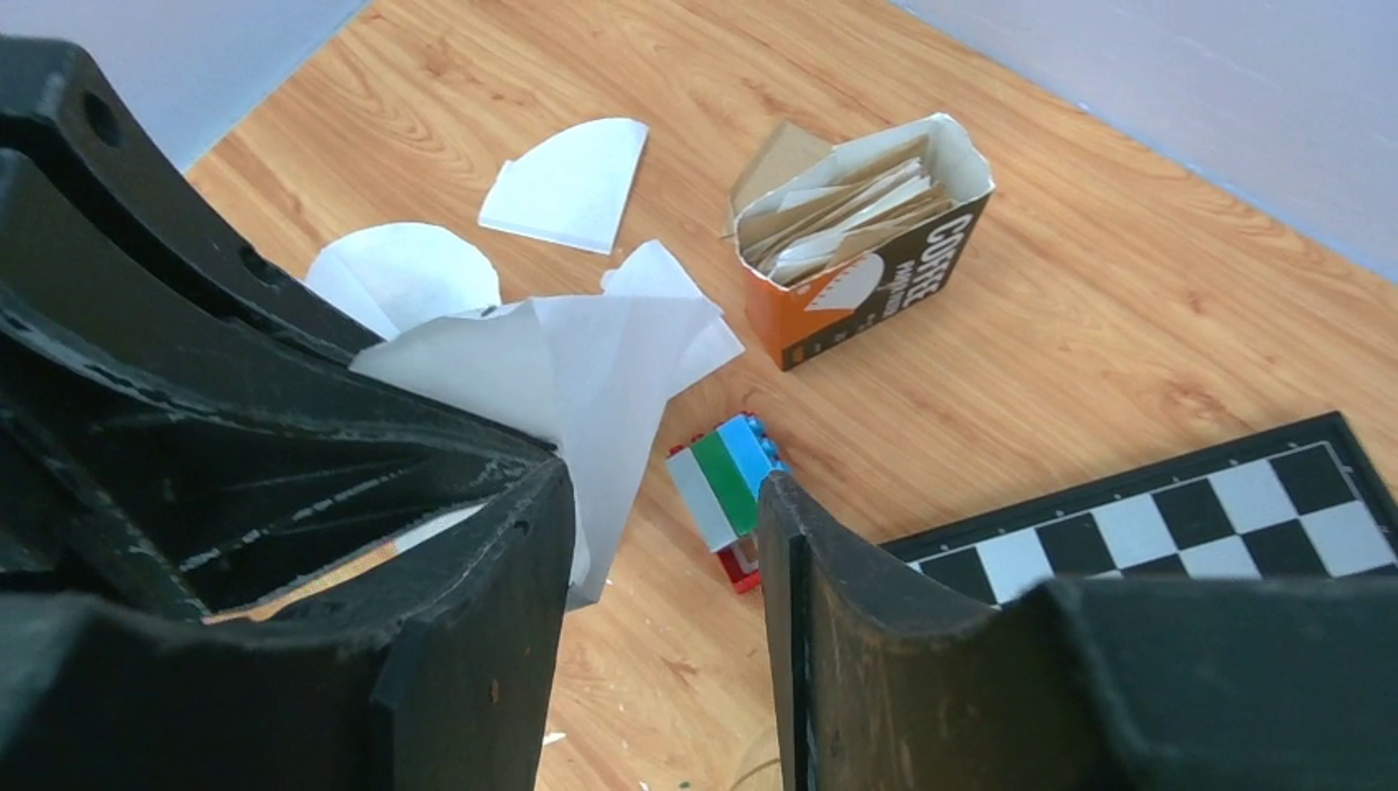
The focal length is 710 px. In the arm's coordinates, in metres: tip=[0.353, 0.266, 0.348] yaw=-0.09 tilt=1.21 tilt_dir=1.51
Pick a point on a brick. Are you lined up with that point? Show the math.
Brick: at (726, 478)
Where the gripper would land, going straight down: (727, 583)
Gap right in the picture ≈ 0.003 m
Gap up in the picture ≈ 0.057 m
Picture right, in the arm's axes = (cos(yaw), sin(yaw)) = (cos(-0.09), sin(-0.09)) = (0.996, -0.090)
Picture up, in the arm's axes = (-sin(yaw), cos(yaw)) = (0.090, 0.996)
Move = gap right × picture right + gap up × picture up = 0.003 × (0.996, -0.090) + 0.057 × (0.090, 0.996) = (0.008, 0.057) m
Goal = tip + move = (0.353, 0.266) + (0.008, 0.057) = (0.361, 0.323) m
Length of the move = √(0.008² + 0.057²) = 0.058 m
Lined up (within 0.02 m)? 0.058 ≥ 0.02, so no
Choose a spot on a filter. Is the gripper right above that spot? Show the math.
Filter: at (594, 365)
Where the gripper would land, going straight down: (727, 583)
Gap right in the picture ≈ -0.013 m
Gap up in the picture ≈ 0.022 m
Picture right, in the arm's axes = (cos(yaw), sin(yaw)) = (cos(-0.09), sin(-0.09)) = (0.996, -0.090)
Picture up, in the arm's axes = (-sin(yaw), cos(yaw)) = (0.090, 0.996)
Move = gap right × picture right + gap up × picture up = -0.013 × (0.996, -0.090) + 0.022 × (0.090, 0.996) = (-0.011, 0.023) m
Goal = tip + move = (0.353, 0.266) + (-0.011, 0.023) = (0.342, 0.289) m
Length of the move = √((-0.011)² + 0.023²) = 0.025 m
Lined up (within 0.02 m)? 0.025 ≥ 0.02, so no
